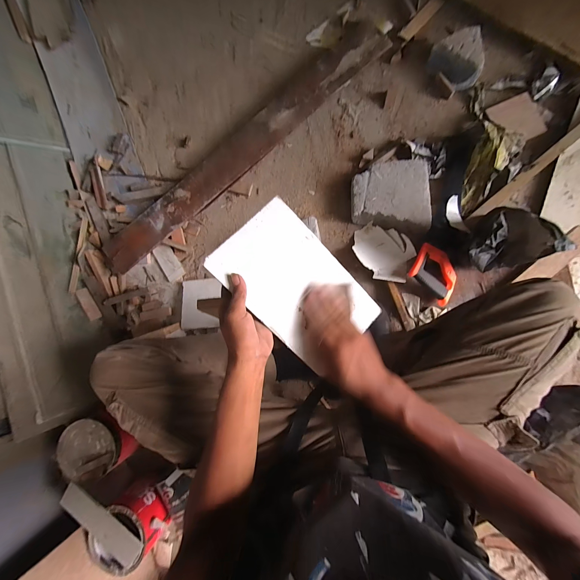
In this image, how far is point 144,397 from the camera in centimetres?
43.6

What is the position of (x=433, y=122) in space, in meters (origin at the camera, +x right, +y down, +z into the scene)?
(0.422, -0.493, 0.769)

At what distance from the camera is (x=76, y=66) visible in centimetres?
97.0

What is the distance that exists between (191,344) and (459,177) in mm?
827

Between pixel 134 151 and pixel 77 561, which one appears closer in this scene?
pixel 77 561

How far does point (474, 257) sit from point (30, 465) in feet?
3.864

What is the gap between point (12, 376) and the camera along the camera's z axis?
655mm

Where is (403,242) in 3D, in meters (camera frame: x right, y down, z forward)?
(0.303, -0.127, 0.695)

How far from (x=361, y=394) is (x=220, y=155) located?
31.39 inches

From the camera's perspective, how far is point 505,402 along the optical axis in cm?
38.4

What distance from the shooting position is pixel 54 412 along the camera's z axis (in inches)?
26.61

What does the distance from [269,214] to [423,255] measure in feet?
1.543

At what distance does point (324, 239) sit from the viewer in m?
0.780

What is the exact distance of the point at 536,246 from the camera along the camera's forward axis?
0.617m

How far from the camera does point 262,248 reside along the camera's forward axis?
1.255 ft

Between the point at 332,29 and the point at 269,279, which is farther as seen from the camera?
the point at 332,29

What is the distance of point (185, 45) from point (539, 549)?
1422 mm

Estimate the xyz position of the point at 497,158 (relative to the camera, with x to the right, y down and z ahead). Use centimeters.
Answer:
(53.9, -34.3, 67.8)

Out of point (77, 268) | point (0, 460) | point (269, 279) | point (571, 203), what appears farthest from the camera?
point (77, 268)

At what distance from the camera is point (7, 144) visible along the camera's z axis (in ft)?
2.742

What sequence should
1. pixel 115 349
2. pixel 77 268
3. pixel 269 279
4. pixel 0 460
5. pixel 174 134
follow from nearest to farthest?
1. pixel 269 279
2. pixel 115 349
3. pixel 0 460
4. pixel 77 268
5. pixel 174 134

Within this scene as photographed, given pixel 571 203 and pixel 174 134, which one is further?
pixel 174 134

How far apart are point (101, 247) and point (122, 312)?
0.230 meters
